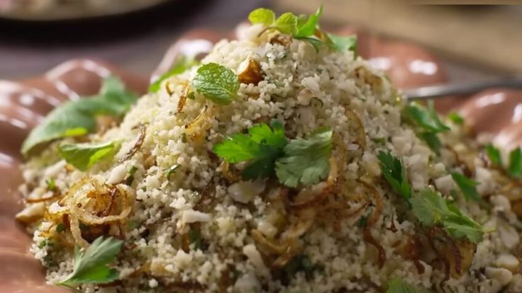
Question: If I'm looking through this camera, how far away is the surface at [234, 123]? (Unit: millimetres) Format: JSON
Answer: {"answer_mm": 395}

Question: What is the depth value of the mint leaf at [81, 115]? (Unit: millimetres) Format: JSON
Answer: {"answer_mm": 499}

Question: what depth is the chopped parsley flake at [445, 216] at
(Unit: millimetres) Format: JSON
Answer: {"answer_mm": 404}

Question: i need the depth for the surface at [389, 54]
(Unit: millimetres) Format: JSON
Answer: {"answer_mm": 592}

